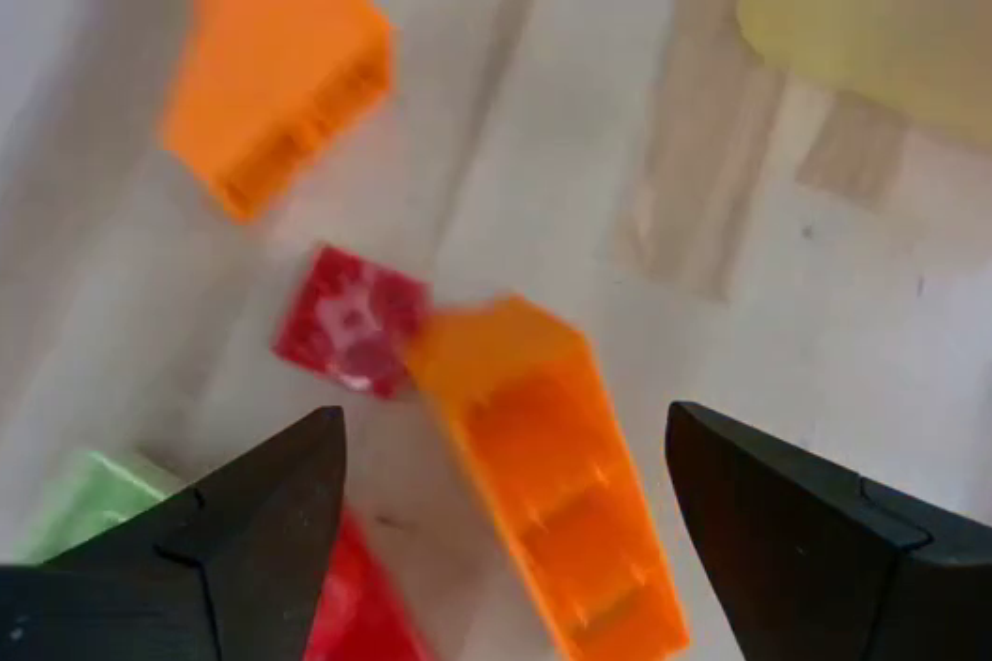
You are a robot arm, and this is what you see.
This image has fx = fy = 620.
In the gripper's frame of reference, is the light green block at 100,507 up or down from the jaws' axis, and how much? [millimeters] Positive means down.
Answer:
+30
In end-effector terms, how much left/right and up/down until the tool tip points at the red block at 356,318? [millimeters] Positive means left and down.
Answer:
(+37, -5)
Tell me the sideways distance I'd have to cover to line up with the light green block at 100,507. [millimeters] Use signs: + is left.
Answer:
+93
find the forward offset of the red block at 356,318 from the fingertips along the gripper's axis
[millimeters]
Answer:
50
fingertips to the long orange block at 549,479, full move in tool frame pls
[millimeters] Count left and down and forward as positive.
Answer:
(-8, +17, +12)
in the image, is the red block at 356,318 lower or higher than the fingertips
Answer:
higher
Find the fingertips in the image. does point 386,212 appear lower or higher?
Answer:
higher
